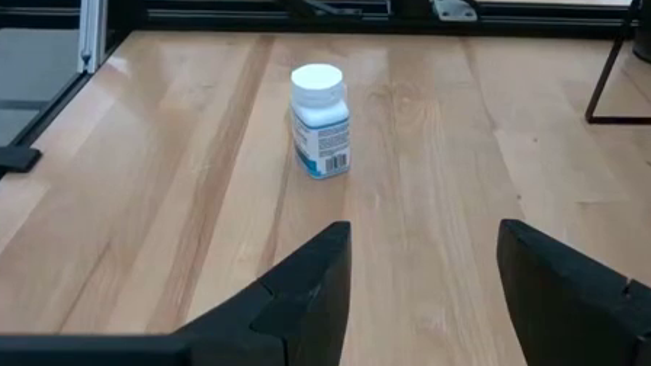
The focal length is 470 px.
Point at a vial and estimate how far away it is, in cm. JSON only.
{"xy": [320, 106], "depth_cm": 36.2}
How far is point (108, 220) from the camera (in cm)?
34.8
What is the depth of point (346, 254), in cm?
9.2
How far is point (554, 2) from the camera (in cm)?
67.2
